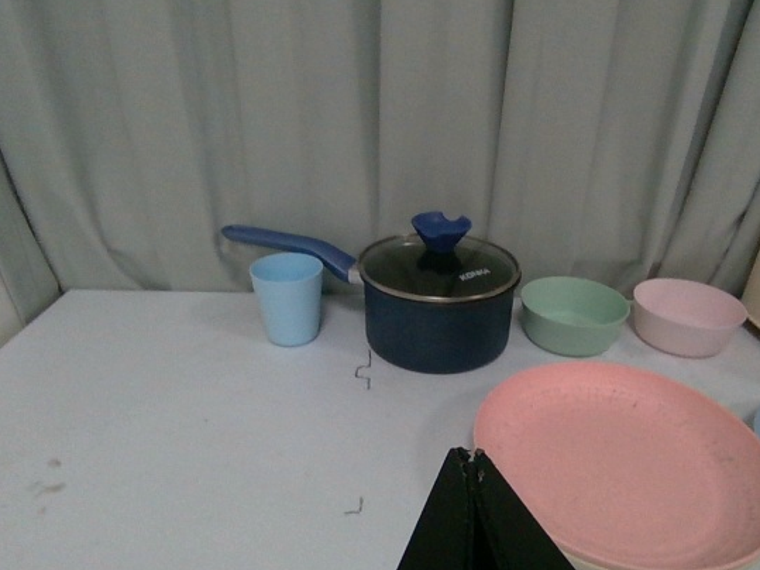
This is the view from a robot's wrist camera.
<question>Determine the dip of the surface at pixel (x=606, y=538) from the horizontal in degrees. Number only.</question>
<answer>1</answer>
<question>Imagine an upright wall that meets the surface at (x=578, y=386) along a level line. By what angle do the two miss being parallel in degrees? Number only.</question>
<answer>49</answer>
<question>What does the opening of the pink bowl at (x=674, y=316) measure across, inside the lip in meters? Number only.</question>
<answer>0.12</answer>
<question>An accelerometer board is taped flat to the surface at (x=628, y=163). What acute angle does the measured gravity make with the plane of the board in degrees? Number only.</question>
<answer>5</answer>
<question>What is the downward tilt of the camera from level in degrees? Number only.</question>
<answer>26</answer>
